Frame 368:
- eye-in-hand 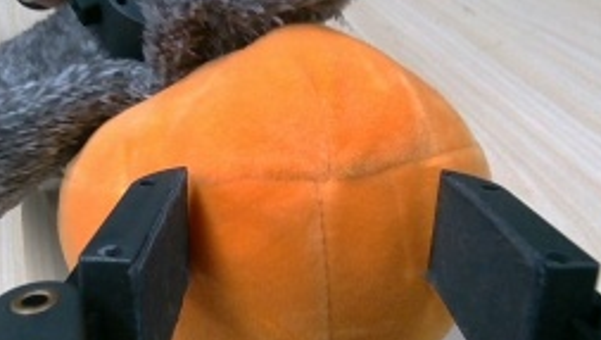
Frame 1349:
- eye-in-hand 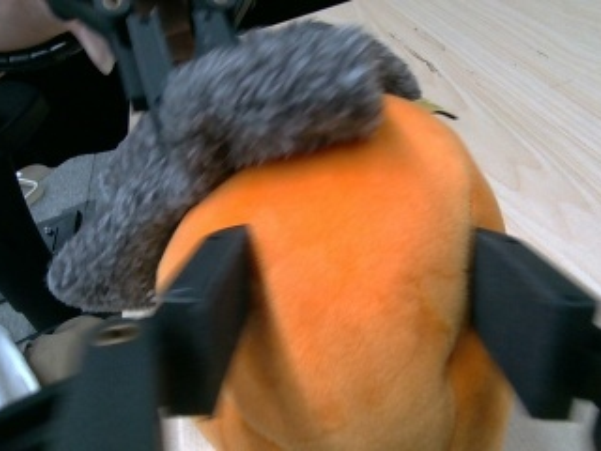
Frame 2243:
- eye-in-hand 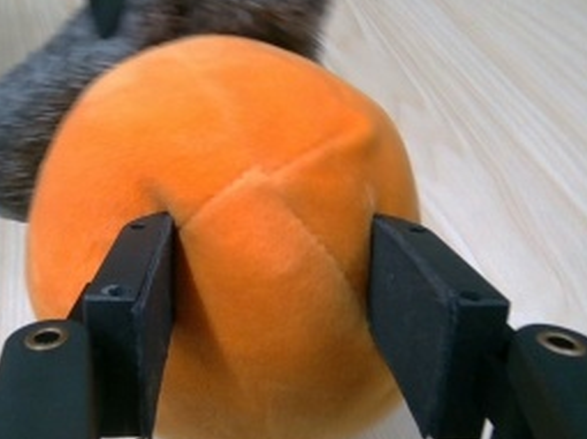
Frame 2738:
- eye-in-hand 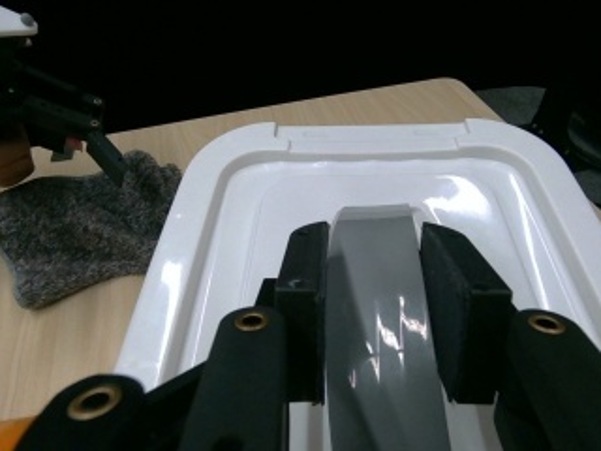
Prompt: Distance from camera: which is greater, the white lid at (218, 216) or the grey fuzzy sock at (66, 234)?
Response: The grey fuzzy sock is the more distant one.

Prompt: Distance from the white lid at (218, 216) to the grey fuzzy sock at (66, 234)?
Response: They're about 23.3 centimetres apart.

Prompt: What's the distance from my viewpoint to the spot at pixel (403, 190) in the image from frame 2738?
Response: Somewhere near 17.9 centimetres.

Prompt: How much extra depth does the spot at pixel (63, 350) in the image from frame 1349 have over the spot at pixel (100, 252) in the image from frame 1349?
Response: The gap is 17.6 centimetres.

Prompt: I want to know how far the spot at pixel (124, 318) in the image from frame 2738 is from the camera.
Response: Around 33.2 centimetres.

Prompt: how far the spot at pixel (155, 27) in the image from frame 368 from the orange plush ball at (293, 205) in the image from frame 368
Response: About 6.7 centimetres, straight-line.

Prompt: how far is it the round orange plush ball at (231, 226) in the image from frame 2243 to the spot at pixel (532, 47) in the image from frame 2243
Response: About 31.0 centimetres.

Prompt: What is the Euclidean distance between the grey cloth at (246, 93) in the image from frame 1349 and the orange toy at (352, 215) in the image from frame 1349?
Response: It's about 3.8 centimetres.

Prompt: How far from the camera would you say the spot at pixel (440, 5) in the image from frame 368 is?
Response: Looks like 36.8 centimetres.

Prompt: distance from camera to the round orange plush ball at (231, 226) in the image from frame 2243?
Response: That's 9.3 centimetres.

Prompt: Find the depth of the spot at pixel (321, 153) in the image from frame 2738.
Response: It's about 18.9 centimetres away.

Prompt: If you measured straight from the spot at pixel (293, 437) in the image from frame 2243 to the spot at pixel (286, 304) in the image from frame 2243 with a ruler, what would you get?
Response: My estimate is 3.2 centimetres.

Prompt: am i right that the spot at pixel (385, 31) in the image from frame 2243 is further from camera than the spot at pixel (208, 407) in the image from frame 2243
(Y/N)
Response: Y

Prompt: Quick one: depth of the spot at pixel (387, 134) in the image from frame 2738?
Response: About 19.4 centimetres.

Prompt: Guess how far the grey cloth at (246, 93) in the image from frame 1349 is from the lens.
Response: I'd estimate 9.4 centimetres.

